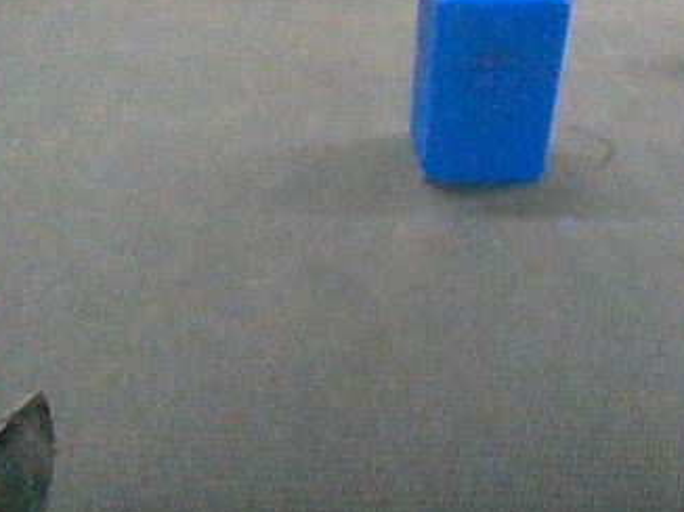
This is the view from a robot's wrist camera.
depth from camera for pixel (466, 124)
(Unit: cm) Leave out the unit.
31.3

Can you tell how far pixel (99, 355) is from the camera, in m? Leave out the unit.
0.239

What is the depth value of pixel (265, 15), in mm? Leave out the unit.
522

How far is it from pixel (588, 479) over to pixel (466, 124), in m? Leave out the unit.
0.148

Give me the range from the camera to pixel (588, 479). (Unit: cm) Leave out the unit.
20.8

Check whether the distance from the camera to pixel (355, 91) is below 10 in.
No.

